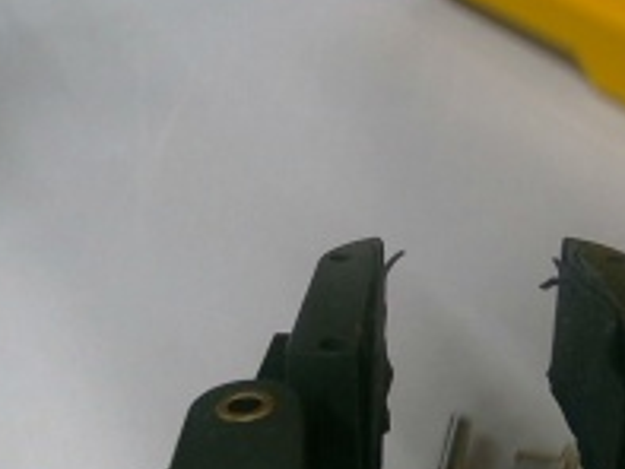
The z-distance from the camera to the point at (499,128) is 18.7 centimetres.
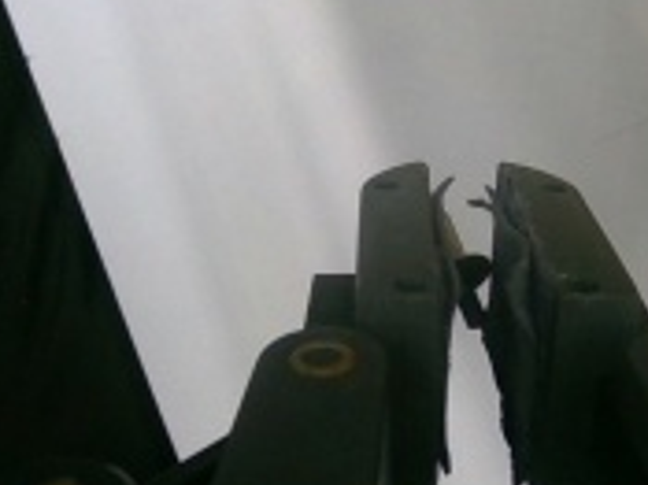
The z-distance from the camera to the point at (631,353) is 7.0 centimetres.
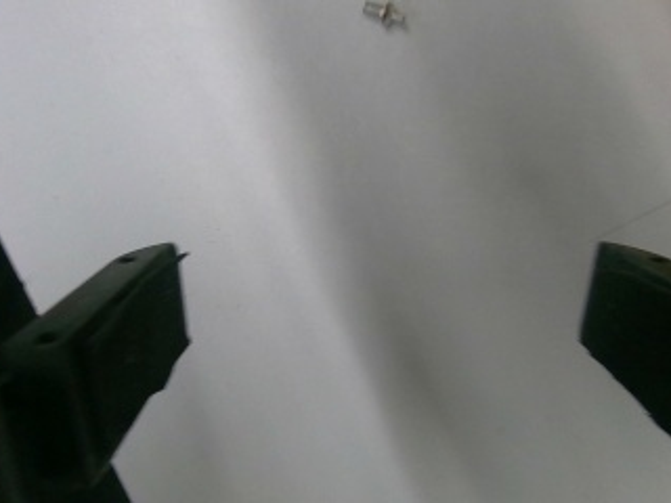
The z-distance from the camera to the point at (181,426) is 18.6 centimetres.
